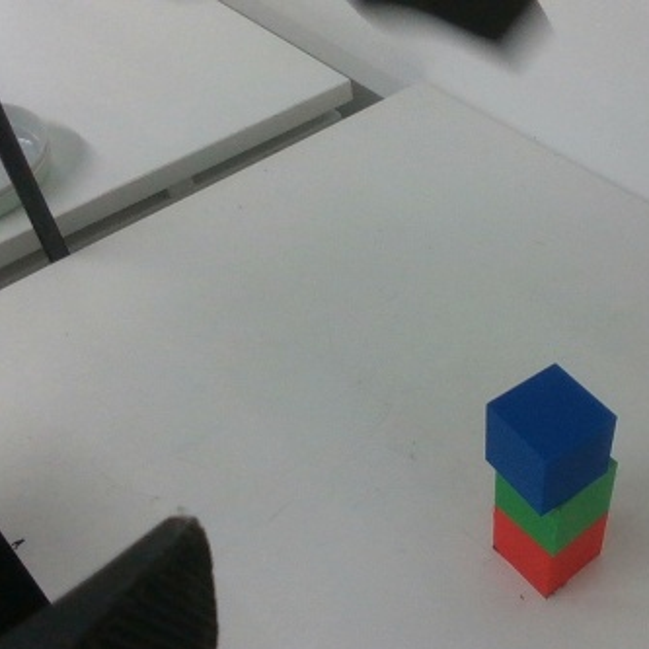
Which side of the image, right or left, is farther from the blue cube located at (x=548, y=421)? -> left
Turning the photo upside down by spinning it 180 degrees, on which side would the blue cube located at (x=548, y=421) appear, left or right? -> left
